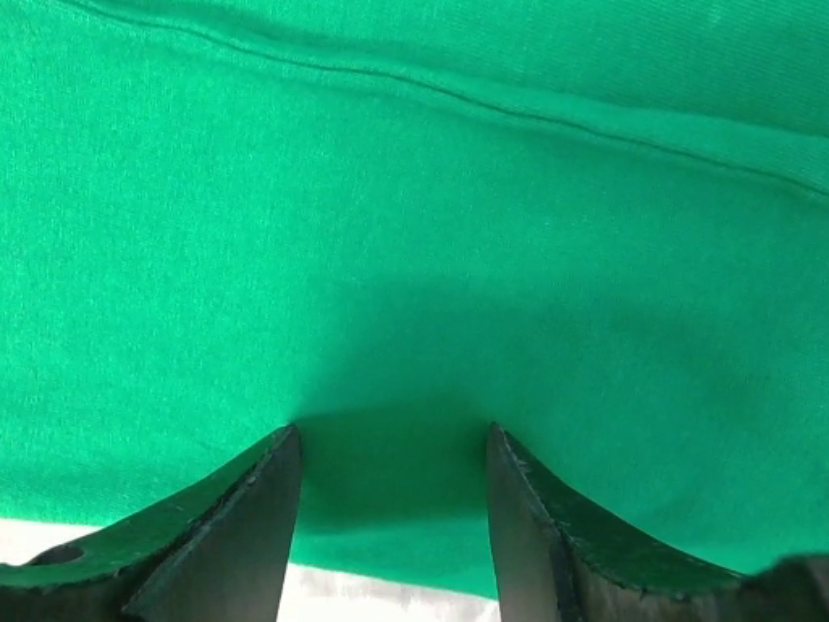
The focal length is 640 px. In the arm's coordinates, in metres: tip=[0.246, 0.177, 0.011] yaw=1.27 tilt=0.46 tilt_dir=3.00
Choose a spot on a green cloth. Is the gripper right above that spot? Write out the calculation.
Green cloth: pixel (603, 217)
Spot straight below the gripper: (391, 445)
Offset right in the image ~ 0.043 m
Offset up in the image ~ 0.053 m
Image right, in the arm's axes = (cos(yaw), sin(yaw)) = (cos(1.27), sin(1.27)) = (0.296, 0.955)
Image up, in the arm's axes = (-sin(yaw), cos(yaw)) = (-0.955, 0.296)
Move = offset right * image right + offset up * image up = 0.043 * (0.296, 0.955) + 0.053 * (-0.955, 0.296) = (-0.038, 0.057) m
New position = tip + move = (0.246, 0.177) + (-0.038, 0.057) = (0.208, 0.234) m
Length of the move = sqrt((-0.038)**2 + 0.057**2) = 0.069 m
Lined up (within 0.02 m)? 0.069 >= 0.02, so no
